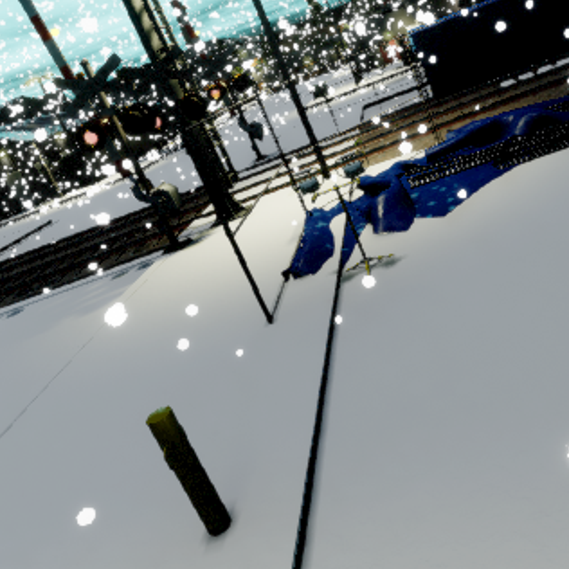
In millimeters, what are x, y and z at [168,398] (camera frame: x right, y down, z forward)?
(-1400, 1378, 7962)

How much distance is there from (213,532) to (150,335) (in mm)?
5661

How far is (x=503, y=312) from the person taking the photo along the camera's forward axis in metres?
6.44

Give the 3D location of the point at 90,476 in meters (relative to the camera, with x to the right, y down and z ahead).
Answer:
(-2.03, 2.01, 7.08)

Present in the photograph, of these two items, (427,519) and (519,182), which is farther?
(519,182)

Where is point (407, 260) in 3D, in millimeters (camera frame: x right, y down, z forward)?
(1994, -421, 9008)

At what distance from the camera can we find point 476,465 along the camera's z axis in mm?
4687

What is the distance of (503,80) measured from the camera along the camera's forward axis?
62.9ft

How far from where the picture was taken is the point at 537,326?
591cm

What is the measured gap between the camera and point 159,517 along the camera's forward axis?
581 centimetres

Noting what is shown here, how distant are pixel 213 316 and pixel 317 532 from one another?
217 inches

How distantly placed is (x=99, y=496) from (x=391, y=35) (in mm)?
61059

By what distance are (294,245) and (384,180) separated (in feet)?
7.73

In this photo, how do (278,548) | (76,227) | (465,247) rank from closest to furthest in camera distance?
(278,548) < (465,247) < (76,227)

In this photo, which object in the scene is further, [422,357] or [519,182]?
[519,182]

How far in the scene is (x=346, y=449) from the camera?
5652 millimetres

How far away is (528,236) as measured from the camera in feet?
25.8

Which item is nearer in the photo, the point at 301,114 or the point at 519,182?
the point at 519,182

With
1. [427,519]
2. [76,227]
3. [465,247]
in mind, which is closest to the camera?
[427,519]

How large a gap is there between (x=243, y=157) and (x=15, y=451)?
81.5ft

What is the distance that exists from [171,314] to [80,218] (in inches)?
1022

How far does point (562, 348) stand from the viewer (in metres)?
5.41

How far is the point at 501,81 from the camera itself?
63.0 feet
